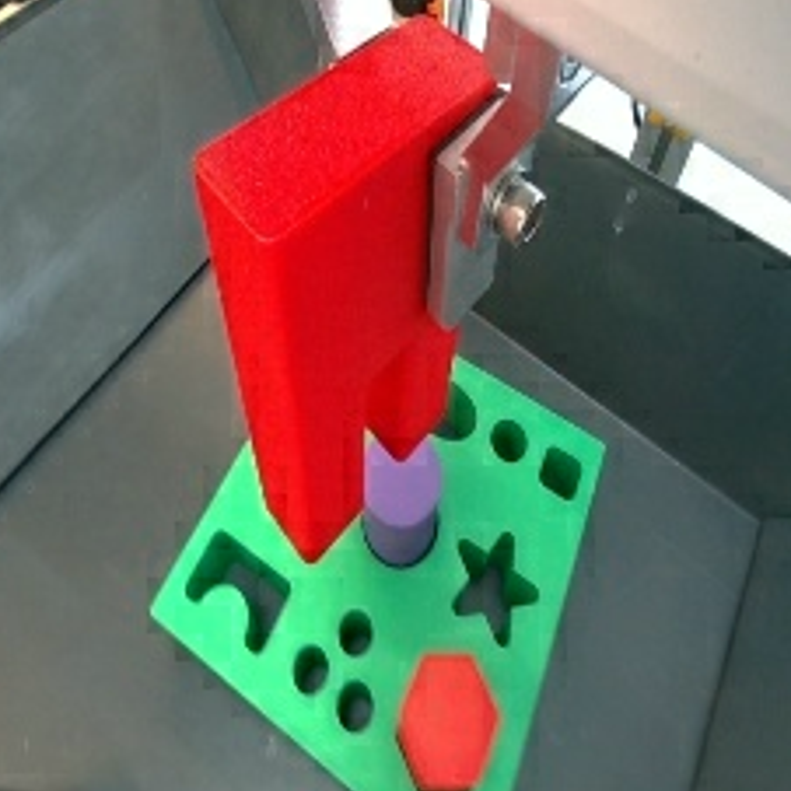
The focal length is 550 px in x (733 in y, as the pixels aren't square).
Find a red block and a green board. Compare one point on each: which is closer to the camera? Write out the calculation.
Red block: at (449, 715), depth ≈ 27.5 cm
Green board: at (330, 649), depth ≈ 33.6 cm
Depths: 27.5 < 33.6
Answer: red block
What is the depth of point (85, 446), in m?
0.446
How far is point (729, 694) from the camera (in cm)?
36.4
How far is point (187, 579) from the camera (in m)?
0.353
